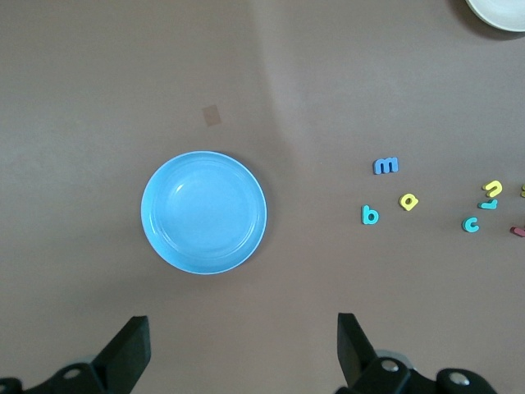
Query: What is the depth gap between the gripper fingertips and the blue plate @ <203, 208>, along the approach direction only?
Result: Roughly 35.7 cm
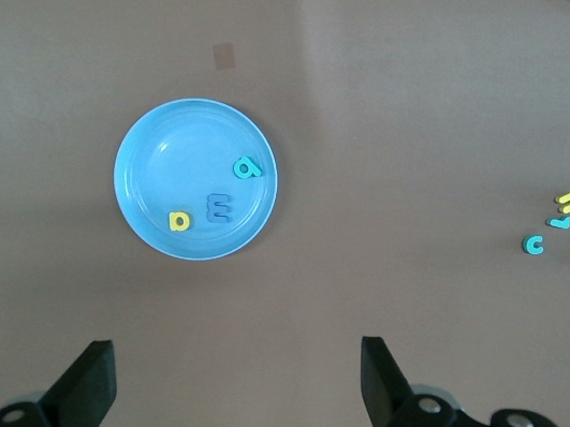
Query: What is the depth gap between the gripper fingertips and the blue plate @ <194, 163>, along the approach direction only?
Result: Roughly 36.2 cm
